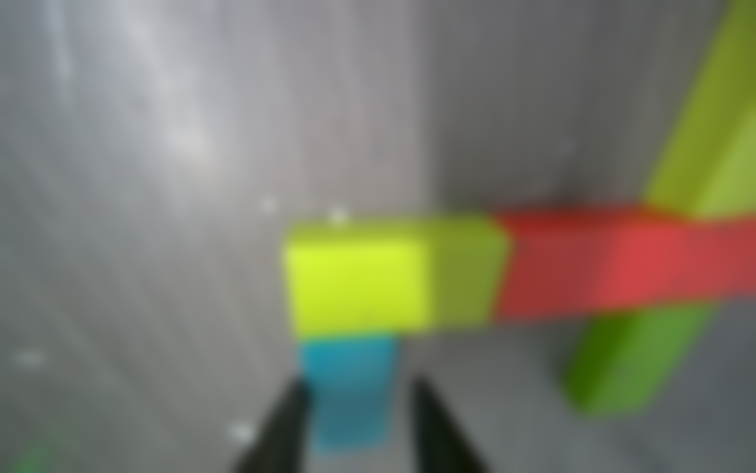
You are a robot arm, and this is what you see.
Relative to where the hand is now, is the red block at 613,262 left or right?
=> right
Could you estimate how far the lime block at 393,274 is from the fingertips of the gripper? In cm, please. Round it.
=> around 5 cm
